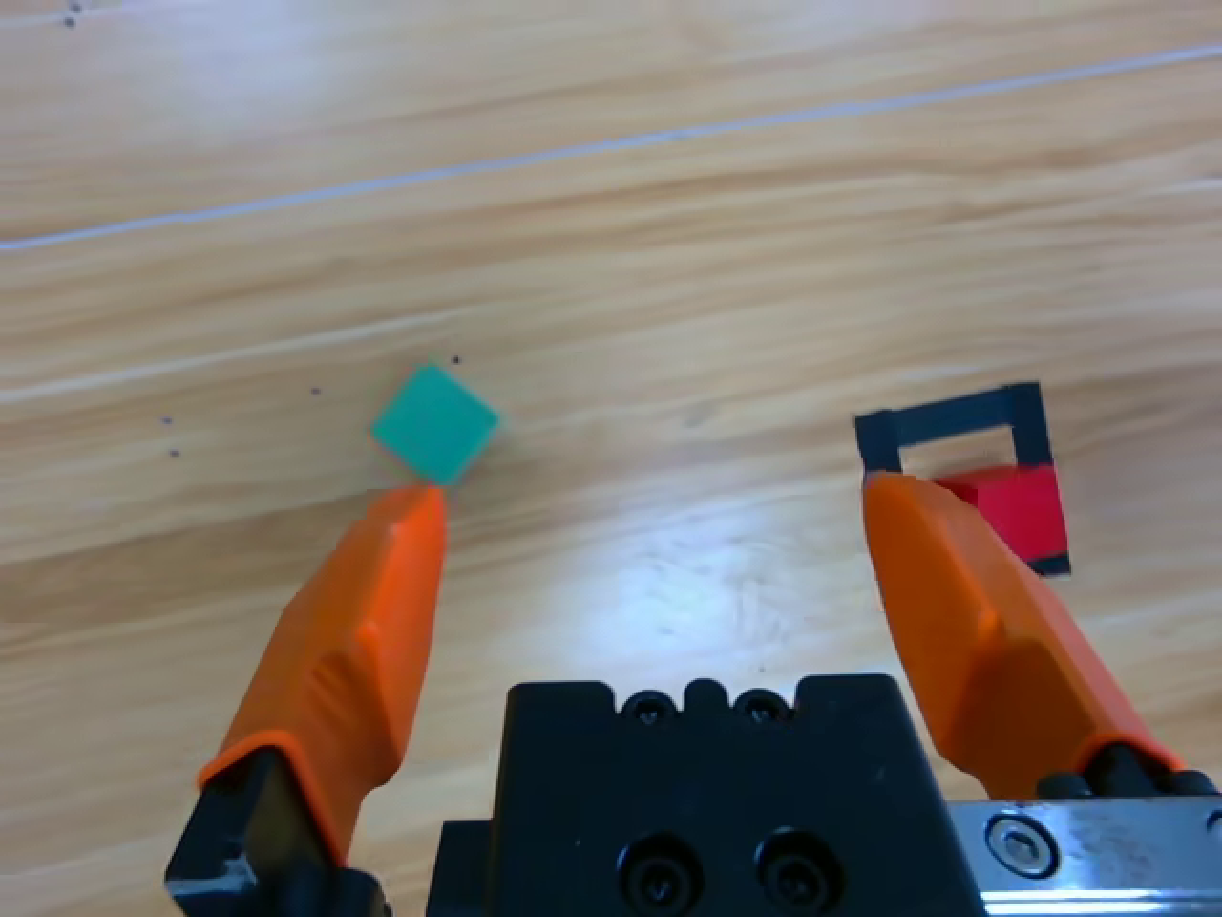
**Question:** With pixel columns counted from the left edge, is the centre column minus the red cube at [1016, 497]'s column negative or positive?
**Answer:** negative

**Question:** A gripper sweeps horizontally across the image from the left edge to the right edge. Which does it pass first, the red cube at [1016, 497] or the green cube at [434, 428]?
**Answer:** the green cube

